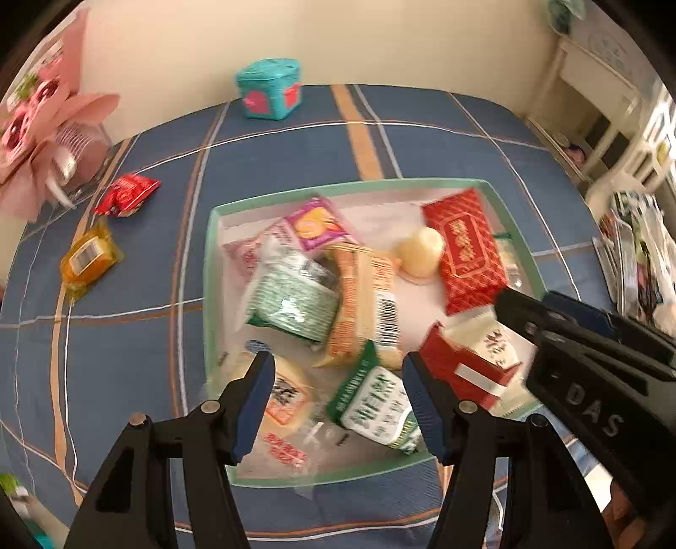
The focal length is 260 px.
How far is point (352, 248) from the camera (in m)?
0.191
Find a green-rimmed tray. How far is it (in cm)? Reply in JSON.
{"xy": [249, 214], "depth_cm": 23.0}
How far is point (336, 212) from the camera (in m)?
0.213
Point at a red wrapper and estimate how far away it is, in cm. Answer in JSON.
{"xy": [470, 267], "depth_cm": 19.5}
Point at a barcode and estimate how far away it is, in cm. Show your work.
Location: (385, 305)
Edge pixels: (387, 292), (387, 349)
Apparent span = 349 − 292 = 57 px
Real span ≈ 3.8 cm
Depth = focal length × real span / apparent span = 260 × 3.8 / 57 = 17.3 cm
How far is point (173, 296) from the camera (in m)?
0.211
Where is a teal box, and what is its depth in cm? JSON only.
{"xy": [268, 84], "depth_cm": 25.6}
